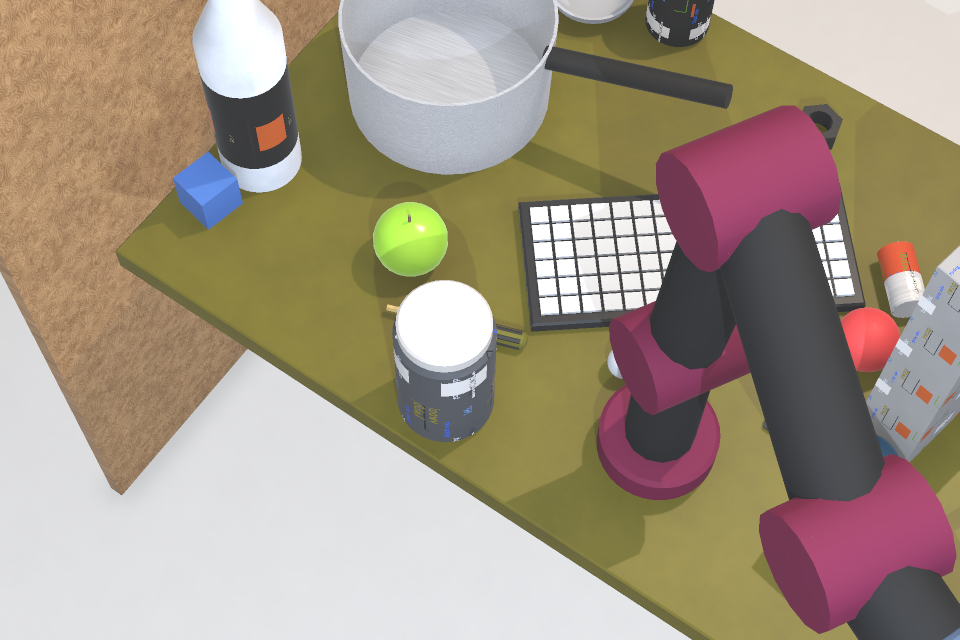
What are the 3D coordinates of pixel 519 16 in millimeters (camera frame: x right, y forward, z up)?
(38, 1575, 295)

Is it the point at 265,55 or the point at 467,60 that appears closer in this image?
the point at 265,55

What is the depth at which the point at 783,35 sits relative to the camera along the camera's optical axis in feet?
8.83

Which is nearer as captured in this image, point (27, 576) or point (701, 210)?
point (701, 210)

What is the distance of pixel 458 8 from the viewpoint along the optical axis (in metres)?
1.61

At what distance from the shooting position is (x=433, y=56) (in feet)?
5.20

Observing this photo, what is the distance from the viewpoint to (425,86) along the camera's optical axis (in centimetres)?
156.8

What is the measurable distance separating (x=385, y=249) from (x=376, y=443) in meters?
0.94

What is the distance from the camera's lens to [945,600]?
928mm

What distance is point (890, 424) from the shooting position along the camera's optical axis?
134.5 cm

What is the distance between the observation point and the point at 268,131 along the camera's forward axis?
1435mm

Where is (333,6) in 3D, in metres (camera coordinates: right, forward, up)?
(-0.186, 2.054, 0.397)

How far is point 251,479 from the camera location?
231.4 cm

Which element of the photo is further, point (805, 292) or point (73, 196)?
point (73, 196)

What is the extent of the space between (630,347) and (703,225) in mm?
249

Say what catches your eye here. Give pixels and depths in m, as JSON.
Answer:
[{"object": "ball", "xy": [870, 337], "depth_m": 1.389}, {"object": "cube", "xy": [208, 190], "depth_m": 1.467}]

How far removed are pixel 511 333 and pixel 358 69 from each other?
27.1 cm

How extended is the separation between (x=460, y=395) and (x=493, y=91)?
38.0 centimetres
